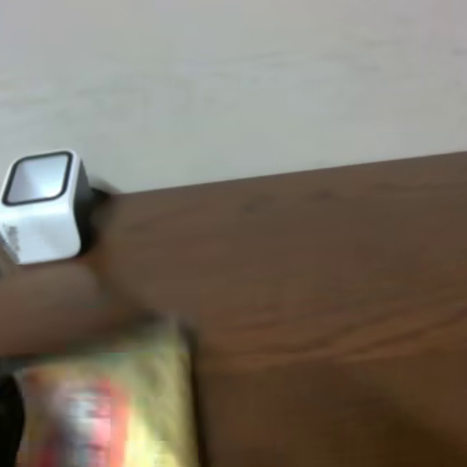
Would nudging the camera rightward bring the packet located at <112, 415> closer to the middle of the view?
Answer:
no
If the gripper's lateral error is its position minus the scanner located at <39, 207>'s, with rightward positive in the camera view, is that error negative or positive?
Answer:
positive
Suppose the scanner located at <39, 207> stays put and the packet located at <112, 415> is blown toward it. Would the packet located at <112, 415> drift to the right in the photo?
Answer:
no
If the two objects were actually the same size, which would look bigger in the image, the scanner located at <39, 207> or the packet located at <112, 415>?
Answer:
the packet
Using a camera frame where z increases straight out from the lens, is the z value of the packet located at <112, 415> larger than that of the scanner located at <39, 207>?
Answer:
no
